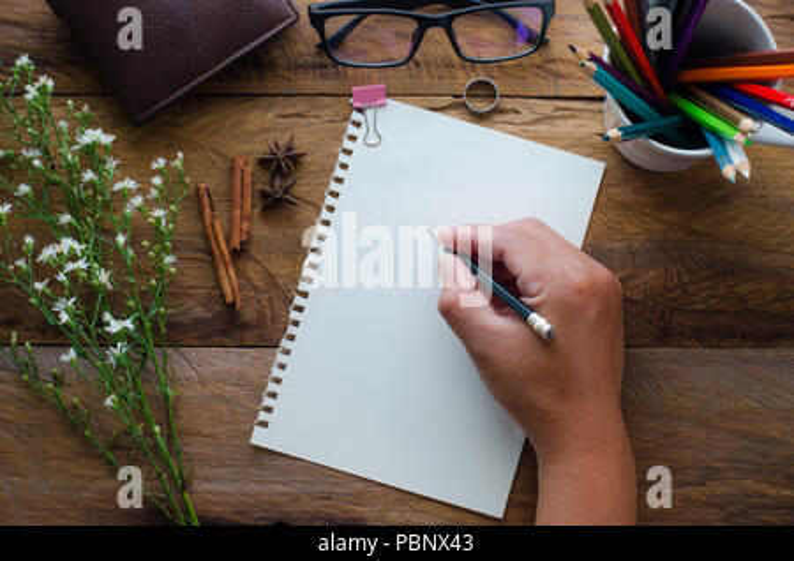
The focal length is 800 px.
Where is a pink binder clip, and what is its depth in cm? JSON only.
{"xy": [369, 104], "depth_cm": 45.6}
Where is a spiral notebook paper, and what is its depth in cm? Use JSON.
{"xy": [396, 334], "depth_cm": 44.6}
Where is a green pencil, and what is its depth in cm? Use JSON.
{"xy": [630, 101], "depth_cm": 39.5}
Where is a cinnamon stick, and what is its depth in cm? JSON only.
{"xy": [217, 246], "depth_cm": 44.7}
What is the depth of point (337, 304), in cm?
44.8
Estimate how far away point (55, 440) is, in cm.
43.9
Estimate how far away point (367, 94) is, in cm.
45.6
